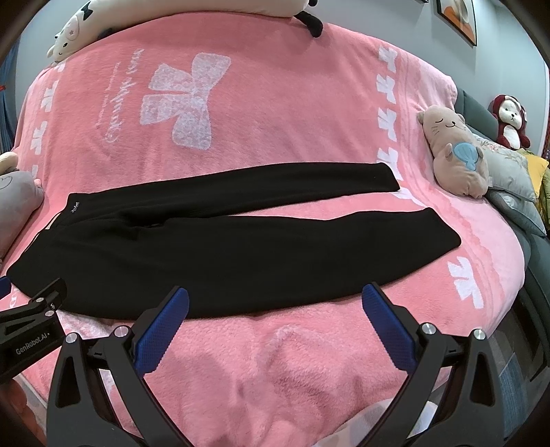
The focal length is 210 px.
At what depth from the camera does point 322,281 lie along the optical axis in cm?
23.2

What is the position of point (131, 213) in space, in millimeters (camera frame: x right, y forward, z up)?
(-259, 320, 20)

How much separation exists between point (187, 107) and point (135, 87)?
184 mm

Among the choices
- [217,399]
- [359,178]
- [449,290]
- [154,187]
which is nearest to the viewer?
[217,399]

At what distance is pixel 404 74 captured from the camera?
529 mm

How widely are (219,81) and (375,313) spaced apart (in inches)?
22.49

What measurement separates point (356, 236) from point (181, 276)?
24.6cm

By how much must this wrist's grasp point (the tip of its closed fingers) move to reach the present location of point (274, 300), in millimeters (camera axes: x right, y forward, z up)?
(0, 80, -43)

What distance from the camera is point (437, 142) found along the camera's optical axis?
516 mm

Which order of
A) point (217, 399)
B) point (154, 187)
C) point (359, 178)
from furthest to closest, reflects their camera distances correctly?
point (359, 178), point (154, 187), point (217, 399)

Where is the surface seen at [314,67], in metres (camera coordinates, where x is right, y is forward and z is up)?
(0.114, 0.475, 0.447)

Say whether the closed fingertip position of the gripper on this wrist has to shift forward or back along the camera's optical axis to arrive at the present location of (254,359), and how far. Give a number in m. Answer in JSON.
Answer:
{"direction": "forward", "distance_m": 0.032}

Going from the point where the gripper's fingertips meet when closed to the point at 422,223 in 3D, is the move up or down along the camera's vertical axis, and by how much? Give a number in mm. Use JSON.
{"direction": "up", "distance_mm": 37}

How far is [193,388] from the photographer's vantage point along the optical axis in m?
0.134

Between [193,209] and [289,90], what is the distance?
39.7 cm

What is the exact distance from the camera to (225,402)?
0.129 meters

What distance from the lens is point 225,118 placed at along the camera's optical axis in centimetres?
46.4

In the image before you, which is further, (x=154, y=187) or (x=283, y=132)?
(x=283, y=132)

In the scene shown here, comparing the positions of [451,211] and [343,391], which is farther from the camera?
[451,211]

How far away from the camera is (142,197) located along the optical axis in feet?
1.249

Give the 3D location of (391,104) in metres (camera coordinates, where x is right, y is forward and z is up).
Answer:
(0.397, 0.548, 0.401)

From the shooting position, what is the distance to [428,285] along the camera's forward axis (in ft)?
0.761

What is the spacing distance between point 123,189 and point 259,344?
0.464 metres

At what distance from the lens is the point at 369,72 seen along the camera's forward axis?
512 mm

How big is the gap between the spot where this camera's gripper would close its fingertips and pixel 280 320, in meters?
0.090

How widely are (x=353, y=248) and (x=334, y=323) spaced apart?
11.7 cm

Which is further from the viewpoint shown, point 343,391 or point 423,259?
point 423,259
